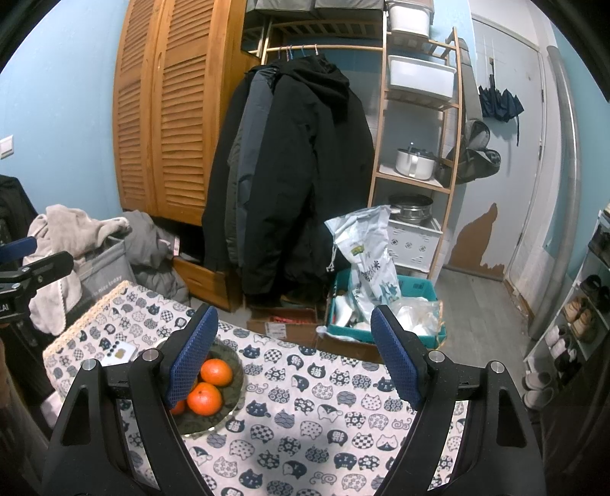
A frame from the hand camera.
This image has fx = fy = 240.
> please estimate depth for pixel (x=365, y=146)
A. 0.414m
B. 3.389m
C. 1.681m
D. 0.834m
D
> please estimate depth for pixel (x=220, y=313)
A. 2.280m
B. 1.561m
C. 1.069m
C
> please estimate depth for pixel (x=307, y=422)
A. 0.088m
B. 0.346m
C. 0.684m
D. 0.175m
B
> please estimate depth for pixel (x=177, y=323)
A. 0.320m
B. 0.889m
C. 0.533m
C
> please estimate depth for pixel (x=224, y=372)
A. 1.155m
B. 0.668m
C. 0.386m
C
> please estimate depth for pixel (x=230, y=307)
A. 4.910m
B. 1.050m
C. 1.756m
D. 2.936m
B
